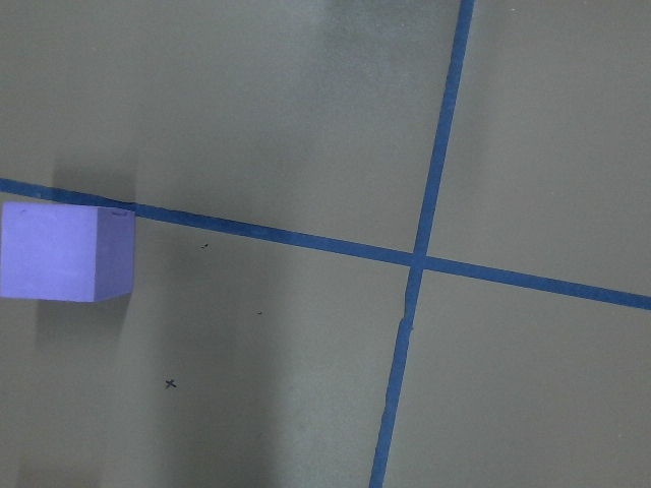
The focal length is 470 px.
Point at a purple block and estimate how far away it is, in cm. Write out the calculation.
Location: (68, 253)
Endpoints: (65, 299), (69, 205)
Size in the image = √((69 − 65)² + (299 − 205)²) = 94 px
Physical size ≈ 5.9 cm
Distance from the camera = focal length × physical size / size in the image = 470 × 5.9 / 94 = 29.5 cm
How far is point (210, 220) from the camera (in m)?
0.355
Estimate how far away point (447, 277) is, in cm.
36.0
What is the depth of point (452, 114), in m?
0.357
